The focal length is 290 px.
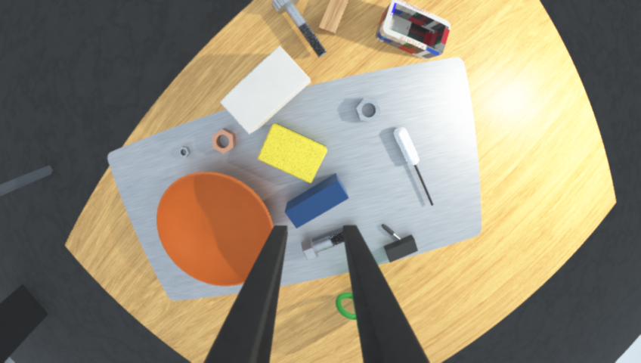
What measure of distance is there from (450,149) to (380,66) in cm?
17.3

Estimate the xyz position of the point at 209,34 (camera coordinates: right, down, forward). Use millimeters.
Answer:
(-410, -541, 939)

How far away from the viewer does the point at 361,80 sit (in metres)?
0.41

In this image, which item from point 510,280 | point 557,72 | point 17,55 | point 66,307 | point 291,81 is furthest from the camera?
point 66,307

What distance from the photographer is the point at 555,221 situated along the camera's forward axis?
1.611 feet

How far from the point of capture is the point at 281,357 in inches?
22.37

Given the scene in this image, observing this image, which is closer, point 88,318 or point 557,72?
point 557,72

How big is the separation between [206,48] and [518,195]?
0.60 meters

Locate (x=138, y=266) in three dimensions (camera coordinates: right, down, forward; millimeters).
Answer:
(-366, 171, 499)

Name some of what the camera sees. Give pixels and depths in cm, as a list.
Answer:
- screwdriver [409,153]: 42.5 cm
- sponge [292,153]: 41.2 cm
- nut [373,115]: 41.1 cm
- block [265,90]: 34.1 cm
- bolt [300,23]: 36.4 cm

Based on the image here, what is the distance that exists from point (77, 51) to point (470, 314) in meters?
1.71

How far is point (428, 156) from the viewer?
1.467ft

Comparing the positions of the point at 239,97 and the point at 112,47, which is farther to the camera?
the point at 112,47

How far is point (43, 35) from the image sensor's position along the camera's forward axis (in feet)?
2.85

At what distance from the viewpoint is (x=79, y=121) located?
3.297 feet

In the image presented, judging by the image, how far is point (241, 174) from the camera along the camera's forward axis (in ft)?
1.48

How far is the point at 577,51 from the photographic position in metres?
0.94

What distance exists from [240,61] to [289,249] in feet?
1.03
